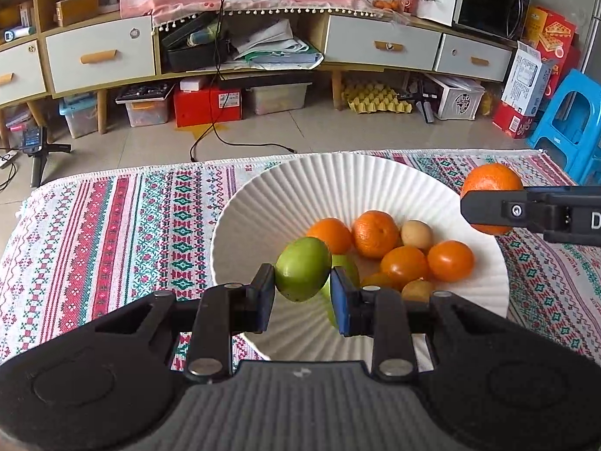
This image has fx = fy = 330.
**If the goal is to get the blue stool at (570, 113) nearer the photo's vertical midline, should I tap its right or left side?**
right

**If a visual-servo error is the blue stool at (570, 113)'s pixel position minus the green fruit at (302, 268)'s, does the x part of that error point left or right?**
right

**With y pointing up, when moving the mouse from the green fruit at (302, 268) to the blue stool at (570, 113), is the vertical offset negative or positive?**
positive

